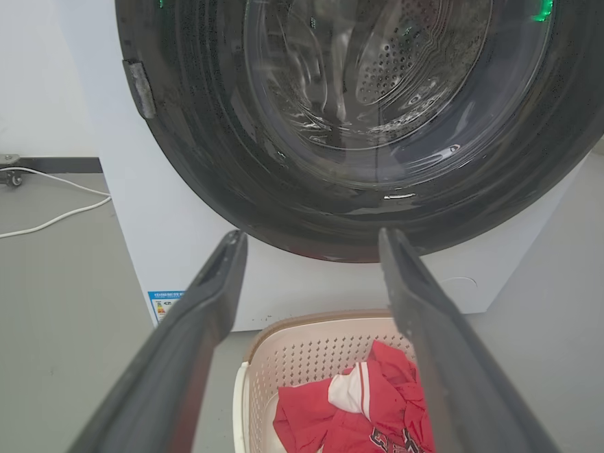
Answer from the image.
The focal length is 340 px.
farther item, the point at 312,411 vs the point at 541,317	point at 541,317
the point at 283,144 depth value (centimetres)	38
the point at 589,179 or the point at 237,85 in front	point at 237,85
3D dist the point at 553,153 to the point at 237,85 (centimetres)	37
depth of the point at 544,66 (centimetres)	33
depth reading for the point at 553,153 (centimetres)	37
